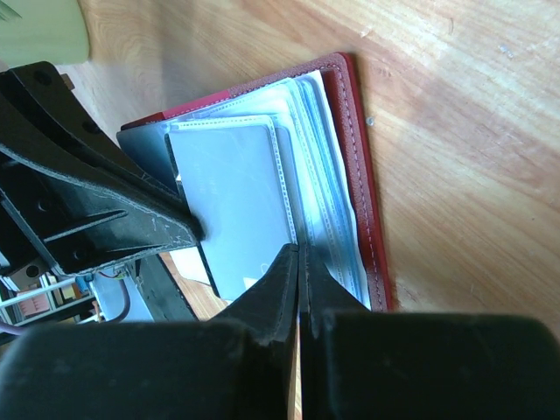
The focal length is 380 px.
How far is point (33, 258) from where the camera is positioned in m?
0.199

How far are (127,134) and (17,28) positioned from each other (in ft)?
0.721

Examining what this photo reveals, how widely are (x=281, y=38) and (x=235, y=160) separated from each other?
5.0cm

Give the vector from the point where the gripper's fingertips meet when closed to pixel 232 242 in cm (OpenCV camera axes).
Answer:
(-2.3, -0.3, 2.1)

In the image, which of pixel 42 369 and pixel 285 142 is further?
pixel 285 142

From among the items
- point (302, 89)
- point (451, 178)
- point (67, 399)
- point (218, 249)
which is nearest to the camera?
point (67, 399)

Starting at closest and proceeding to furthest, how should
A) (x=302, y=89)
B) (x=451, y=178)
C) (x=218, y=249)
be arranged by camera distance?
(x=451, y=178) → (x=302, y=89) → (x=218, y=249)

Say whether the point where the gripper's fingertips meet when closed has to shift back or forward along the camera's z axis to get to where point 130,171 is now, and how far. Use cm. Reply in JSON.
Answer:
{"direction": "forward", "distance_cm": 3.4}

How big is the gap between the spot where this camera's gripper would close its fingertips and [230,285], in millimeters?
46

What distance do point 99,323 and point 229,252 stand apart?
13.8 cm

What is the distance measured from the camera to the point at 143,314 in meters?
0.487

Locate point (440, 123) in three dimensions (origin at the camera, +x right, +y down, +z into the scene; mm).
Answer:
(44, -24, 101)

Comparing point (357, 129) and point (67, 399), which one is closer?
point (67, 399)

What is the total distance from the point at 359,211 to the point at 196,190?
80 mm

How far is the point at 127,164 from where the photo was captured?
7.32 inches

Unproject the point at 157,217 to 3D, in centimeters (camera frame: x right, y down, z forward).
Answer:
(-5.6, 0.3, 17.4)

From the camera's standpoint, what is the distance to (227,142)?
0.151 m

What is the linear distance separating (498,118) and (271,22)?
9.5 centimetres

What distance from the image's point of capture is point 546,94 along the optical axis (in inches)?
3.09

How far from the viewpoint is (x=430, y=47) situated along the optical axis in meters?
0.097

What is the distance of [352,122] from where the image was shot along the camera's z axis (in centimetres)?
12.0

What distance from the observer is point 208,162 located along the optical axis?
16.2 cm

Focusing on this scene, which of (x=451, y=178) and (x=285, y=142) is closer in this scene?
(x=451, y=178)

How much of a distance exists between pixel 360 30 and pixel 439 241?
69 mm

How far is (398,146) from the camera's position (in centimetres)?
11.4

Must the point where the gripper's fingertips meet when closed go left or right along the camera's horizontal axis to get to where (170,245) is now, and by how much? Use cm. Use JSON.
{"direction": "left", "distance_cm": 5.4}

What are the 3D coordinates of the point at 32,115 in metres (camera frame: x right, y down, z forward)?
(-0.118, -0.046, 0.185)
